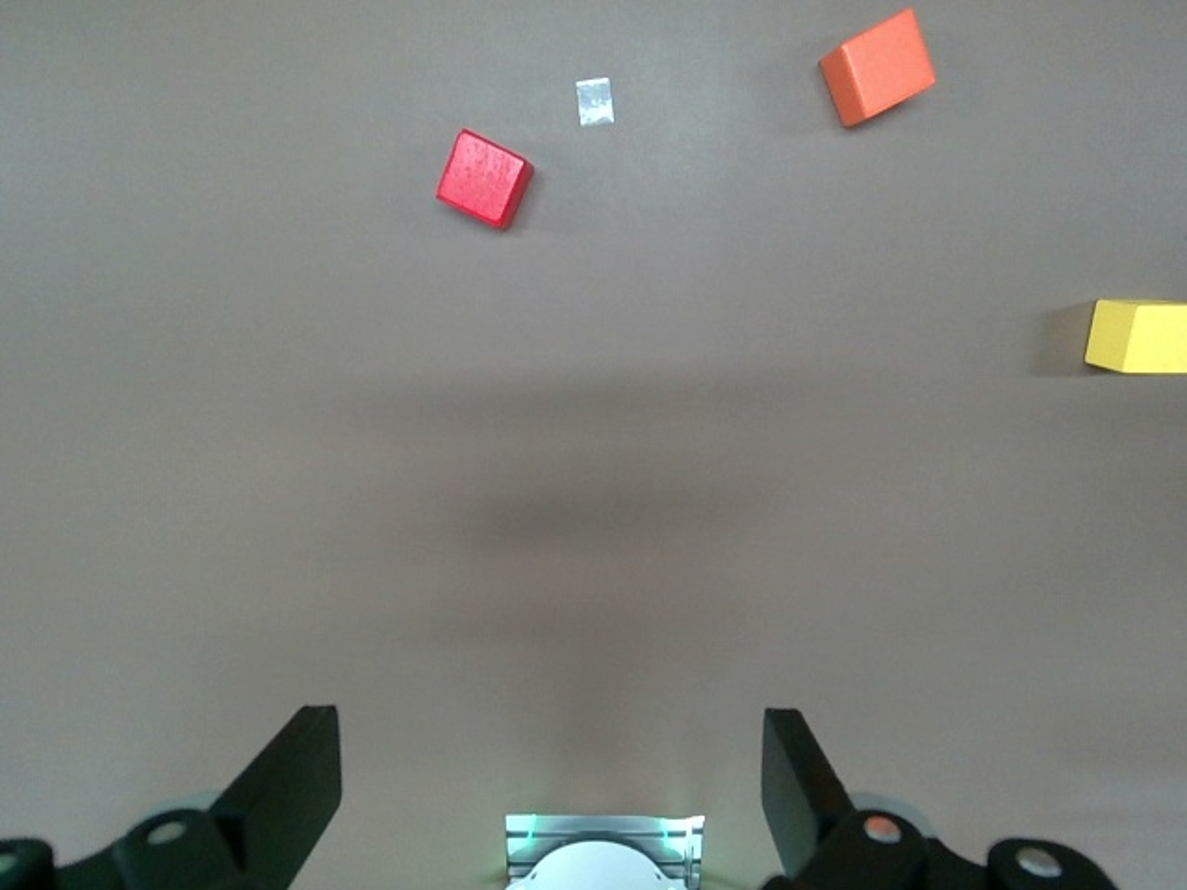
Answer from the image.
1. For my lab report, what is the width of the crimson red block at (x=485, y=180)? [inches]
2.1 in
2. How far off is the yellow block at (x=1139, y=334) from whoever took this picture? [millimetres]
512 mm
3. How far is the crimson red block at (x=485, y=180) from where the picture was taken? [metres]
0.483 m
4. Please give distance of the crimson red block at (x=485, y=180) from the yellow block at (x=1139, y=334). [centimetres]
47.6 cm
